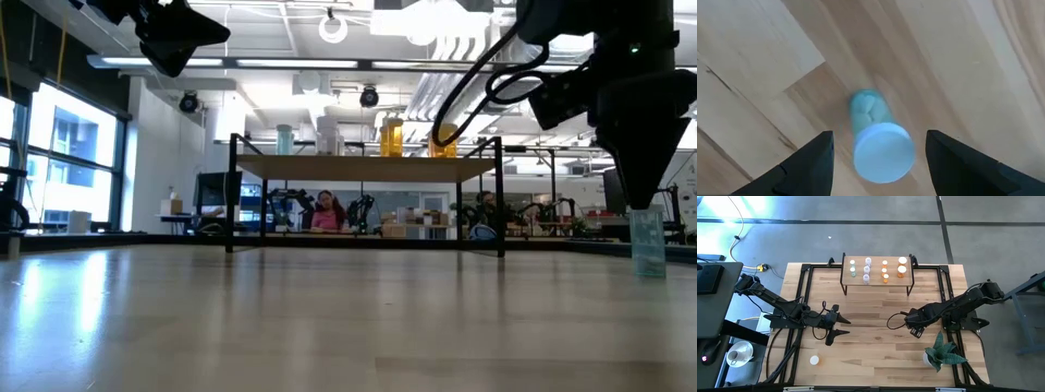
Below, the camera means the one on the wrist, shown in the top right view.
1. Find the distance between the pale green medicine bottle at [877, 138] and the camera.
8.8 cm
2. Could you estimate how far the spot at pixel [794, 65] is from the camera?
15.1 cm
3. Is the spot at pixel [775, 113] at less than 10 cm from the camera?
nope
